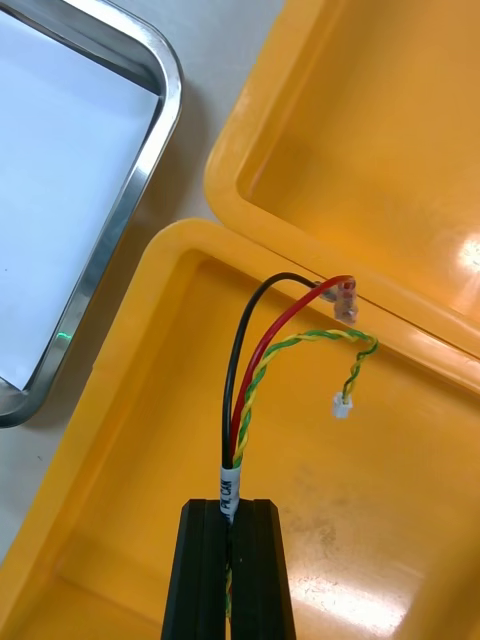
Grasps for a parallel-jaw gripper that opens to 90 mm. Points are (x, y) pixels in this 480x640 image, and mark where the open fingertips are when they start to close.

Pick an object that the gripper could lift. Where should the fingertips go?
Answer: [[317, 390], [364, 403]]

